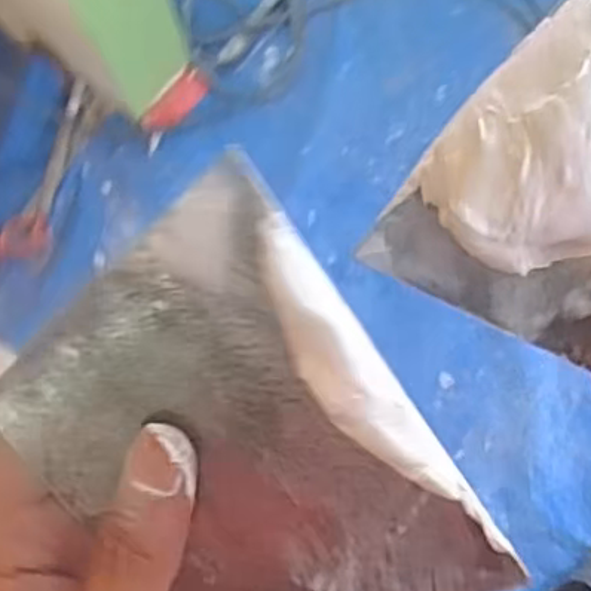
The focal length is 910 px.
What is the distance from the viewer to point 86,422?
0.808 ft

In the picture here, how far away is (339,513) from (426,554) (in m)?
0.03

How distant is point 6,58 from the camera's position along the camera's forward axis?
60.21 inches

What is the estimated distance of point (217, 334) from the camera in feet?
0.76

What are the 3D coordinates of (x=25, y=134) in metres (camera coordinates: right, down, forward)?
(-0.417, -0.248, 1.414)

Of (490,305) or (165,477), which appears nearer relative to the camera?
(165,477)

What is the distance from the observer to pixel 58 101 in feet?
4.66

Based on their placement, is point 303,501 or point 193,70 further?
point 193,70

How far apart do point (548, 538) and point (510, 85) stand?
1.26 m

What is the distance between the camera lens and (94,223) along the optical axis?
146.0cm

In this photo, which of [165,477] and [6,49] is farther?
[6,49]

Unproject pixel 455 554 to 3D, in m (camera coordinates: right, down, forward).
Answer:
(0.045, 0.073, 0.253)

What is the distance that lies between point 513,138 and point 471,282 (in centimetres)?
5.1

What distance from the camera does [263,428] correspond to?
0.796 ft

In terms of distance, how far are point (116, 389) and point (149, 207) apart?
1.25 metres

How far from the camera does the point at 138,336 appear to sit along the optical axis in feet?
0.77

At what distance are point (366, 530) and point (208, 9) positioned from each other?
1.35m

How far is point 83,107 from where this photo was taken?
1.44 m

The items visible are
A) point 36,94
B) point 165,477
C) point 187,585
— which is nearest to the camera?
point 165,477

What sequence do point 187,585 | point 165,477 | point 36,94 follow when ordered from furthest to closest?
point 36,94 → point 187,585 → point 165,477

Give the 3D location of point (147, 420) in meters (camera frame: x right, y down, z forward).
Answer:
(-0.040, 0.034, 0.243)

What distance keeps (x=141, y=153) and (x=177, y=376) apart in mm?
1274

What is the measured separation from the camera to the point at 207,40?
1486 mm
